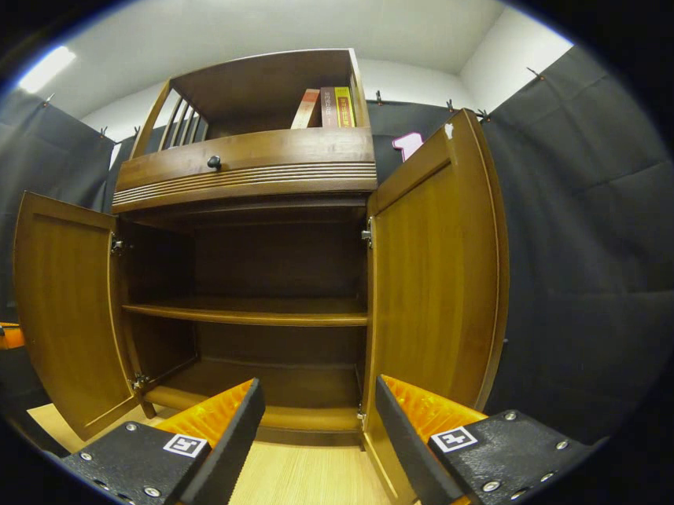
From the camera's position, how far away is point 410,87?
1423 mm

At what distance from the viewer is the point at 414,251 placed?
0.874 feet

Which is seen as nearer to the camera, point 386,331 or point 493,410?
point 386,331

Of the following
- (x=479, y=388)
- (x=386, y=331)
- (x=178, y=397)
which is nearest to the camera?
(x=479, y=388)

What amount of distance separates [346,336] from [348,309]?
1.112ft

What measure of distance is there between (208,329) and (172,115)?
90.9cm

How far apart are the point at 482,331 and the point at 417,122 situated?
4.111 ft

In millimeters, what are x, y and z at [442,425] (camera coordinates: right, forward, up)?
(50, 80, -85)

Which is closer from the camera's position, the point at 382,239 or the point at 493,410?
the point at 382,239

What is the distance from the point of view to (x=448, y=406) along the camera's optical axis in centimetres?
9.3

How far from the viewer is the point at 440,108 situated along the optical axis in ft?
3.589

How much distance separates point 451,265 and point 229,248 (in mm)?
763

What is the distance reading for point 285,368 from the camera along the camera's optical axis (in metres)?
0.767

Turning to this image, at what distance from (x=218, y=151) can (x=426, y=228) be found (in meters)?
0.440

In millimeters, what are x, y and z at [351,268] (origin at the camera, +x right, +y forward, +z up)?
(47, 814, -60)

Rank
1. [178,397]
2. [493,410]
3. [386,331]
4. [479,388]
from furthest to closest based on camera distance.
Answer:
[493,410]
[178,397]
[386,331]
[479,388]

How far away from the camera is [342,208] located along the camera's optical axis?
485 mm

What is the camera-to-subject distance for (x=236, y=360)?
31.11 inches

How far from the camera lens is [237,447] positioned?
2.92 inches

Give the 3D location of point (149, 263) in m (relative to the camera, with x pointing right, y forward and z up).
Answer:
(-0.515, 0.558, -0.029)

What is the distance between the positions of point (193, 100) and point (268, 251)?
77.1cm

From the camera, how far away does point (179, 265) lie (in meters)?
0.712
